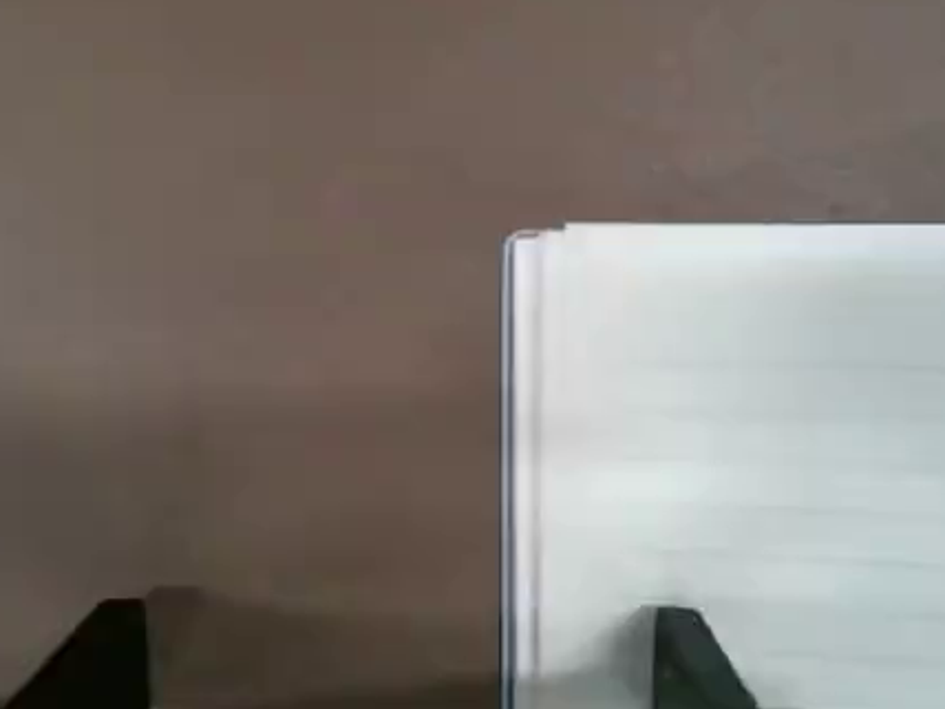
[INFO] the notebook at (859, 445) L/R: right
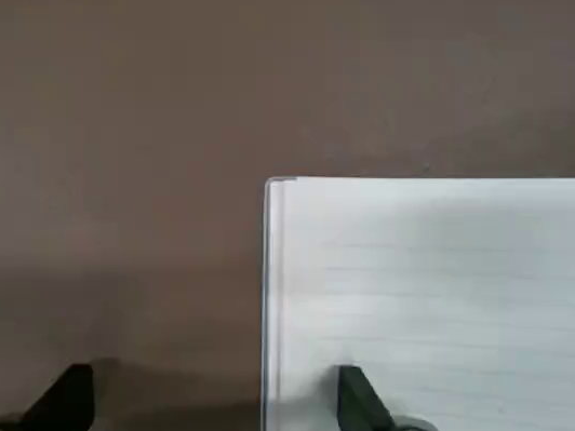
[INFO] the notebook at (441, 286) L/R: right
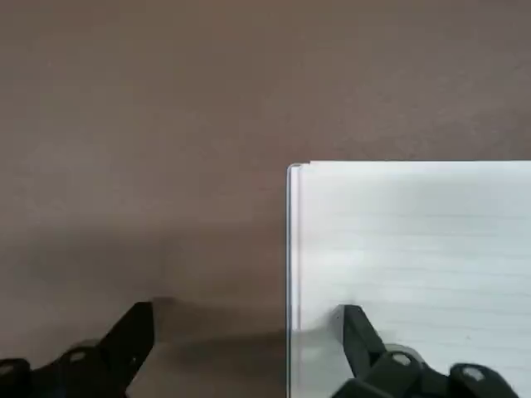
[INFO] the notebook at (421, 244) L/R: right
